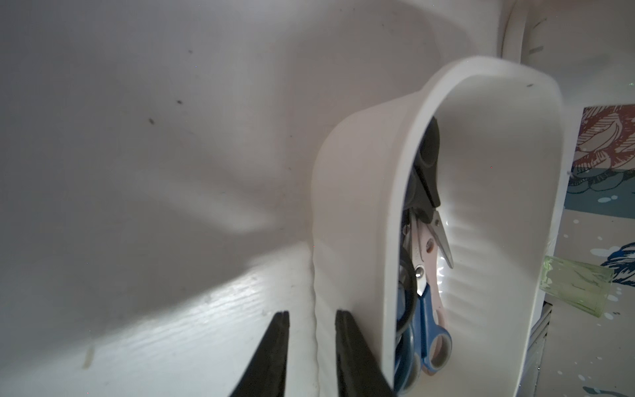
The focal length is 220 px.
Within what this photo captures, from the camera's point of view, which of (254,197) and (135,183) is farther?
(254,197)

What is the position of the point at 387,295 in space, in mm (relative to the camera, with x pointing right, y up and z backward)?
(24, -31, -73)

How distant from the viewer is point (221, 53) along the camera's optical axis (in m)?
0.090

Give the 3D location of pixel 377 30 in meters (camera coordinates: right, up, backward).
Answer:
(0.037, 0.089, -0.129)

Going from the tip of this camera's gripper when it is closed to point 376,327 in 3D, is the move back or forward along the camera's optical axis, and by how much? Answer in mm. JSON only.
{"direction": "back", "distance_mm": 19}

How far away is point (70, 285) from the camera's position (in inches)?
3.08

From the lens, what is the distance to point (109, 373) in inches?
3.50

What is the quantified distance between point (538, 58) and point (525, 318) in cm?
20.5

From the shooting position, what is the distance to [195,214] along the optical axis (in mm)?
96

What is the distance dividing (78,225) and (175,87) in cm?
5.6

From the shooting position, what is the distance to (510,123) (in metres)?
0.125

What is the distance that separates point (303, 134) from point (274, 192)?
32 millimetres

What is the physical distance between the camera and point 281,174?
0.113 m

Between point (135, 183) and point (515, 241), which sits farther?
point (515, 241)

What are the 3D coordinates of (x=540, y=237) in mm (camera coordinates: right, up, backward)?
(152, -27, -149)

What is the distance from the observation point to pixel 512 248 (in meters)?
0.161

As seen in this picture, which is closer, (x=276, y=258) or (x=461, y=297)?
(x=276, y=258)

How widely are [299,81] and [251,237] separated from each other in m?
0.075

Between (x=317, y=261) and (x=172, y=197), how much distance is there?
0.251 feet

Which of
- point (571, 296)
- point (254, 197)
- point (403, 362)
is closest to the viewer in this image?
point (254, 197)

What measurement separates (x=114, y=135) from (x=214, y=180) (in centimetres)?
3.5

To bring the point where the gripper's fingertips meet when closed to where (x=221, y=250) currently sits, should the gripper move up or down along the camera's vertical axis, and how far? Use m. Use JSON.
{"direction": "up", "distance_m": 0.026}

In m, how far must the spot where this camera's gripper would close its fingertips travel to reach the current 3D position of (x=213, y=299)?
0.049

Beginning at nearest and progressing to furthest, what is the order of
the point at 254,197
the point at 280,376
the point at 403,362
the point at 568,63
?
the point at 280,376
the point at 254,197
the point at 403,362
the point at 568,63

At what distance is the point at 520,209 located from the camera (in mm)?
152

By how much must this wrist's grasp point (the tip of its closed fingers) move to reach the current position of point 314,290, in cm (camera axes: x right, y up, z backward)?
(0.0, -0.5, -4.2)

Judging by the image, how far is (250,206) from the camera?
0.107 m
